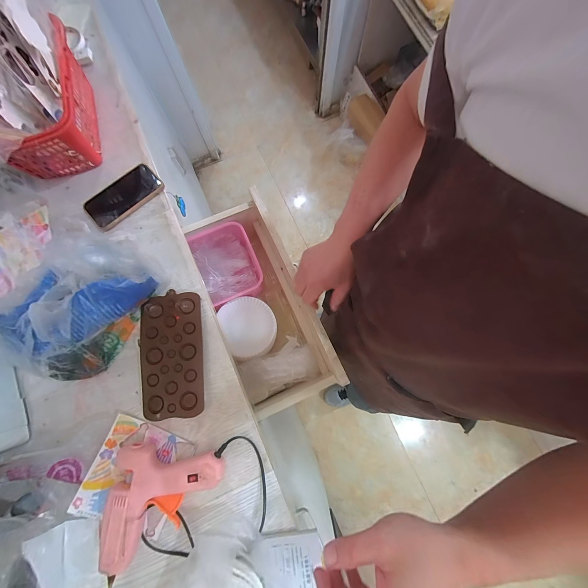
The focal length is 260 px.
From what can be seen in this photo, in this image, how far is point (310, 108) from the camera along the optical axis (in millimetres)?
1656

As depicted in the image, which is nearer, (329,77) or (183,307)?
(183,307)

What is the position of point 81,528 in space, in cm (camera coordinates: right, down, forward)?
(-32.3, 35.6, 39.3)

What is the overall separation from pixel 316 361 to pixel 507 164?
0.436m

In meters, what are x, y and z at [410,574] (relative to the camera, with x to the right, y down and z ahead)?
(0.098, 0.235, 0.217)

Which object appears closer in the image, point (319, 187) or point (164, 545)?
point (164, 545)

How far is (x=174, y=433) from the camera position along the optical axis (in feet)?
1.414

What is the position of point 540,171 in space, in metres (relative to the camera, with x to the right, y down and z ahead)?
(0.146, -0.073, 0.154)

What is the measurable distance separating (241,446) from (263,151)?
5.089 ft

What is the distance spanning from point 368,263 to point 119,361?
44.9 centimetres

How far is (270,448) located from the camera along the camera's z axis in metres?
1.255

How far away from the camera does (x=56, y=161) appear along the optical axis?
1.599 feet

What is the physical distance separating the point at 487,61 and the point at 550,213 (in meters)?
0.114

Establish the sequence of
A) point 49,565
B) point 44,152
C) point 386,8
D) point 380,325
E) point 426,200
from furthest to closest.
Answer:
point 386,8
point 44,152
point 49,565
point 380,325
point 426,200

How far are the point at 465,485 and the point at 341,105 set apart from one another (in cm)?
215.5

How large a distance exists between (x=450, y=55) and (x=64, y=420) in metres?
0.695

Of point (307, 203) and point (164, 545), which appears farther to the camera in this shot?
point (307, 203)

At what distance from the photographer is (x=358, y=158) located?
1.455 meters

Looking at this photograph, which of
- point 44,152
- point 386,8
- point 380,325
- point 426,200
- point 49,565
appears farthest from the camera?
point 386,8

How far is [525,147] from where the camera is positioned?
6.25 inches

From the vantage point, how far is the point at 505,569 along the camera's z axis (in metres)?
0.224

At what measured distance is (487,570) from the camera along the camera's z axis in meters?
0.224

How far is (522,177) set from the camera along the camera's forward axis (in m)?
0.163
